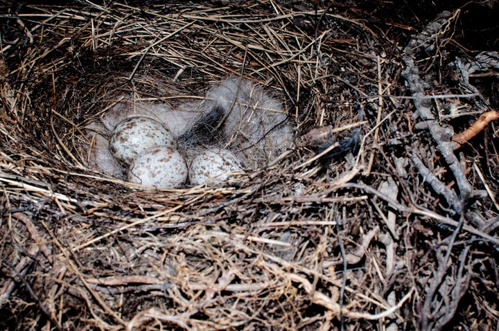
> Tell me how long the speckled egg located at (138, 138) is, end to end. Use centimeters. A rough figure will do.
around 2 cm
